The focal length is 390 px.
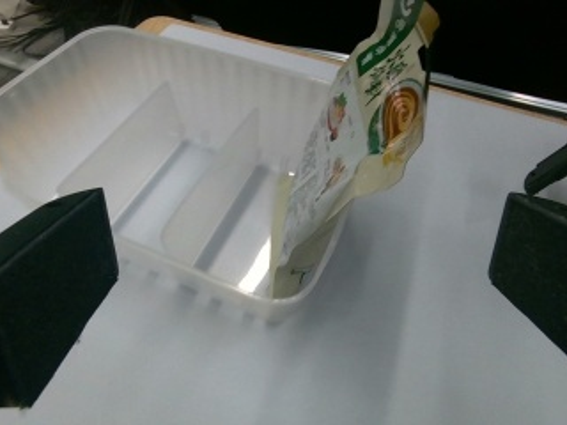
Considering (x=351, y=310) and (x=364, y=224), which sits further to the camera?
(x=364, y=224)

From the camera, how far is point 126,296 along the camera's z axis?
10.25 inches

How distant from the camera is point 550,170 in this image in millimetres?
280

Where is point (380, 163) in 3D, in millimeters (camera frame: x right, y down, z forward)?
(39, -20, 157)

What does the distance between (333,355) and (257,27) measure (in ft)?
5.302

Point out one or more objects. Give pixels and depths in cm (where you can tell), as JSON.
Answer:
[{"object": "printed pouch", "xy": [362, 133], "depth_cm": 19.3}, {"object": "clear plastic bin", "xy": [78, 114]}]

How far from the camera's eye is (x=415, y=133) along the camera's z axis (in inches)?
6.09

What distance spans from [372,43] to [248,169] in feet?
0.464

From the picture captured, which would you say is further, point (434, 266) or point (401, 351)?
point (434, 266)

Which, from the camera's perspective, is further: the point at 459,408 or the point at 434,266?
the point at 434,266

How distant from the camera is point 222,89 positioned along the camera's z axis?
0.978 feet

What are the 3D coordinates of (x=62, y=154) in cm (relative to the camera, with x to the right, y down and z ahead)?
(-17.4, -4.5, 29.9)

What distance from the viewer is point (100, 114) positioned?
0.322 m

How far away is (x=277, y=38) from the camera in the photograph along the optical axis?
161.0 centimetres

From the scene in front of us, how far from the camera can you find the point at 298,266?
225mm

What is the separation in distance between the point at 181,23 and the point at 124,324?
430 mm

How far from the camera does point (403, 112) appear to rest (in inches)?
6.69
